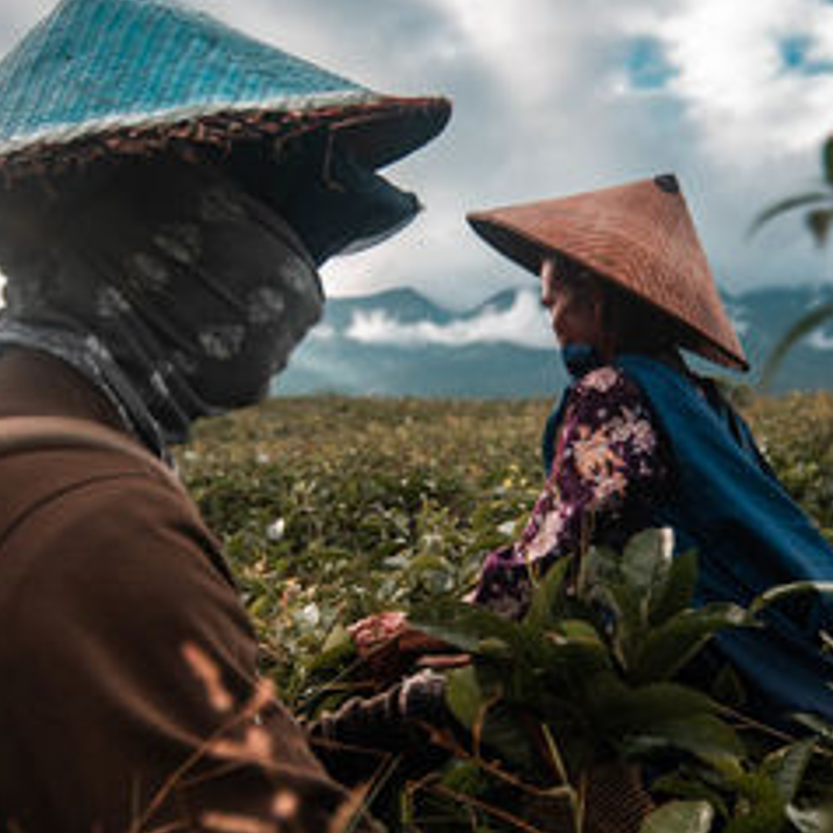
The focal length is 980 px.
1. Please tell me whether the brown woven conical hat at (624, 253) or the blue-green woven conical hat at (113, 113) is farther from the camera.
brown woven conical hat
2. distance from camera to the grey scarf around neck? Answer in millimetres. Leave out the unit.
858
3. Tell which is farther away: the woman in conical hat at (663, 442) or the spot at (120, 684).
woman in conical hat at (663, 442)
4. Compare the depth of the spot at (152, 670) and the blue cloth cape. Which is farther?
blue cloth cape
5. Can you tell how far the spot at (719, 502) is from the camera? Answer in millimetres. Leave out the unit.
1135
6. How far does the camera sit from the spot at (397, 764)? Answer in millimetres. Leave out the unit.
941
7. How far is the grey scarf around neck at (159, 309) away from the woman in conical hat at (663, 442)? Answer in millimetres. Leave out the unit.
595
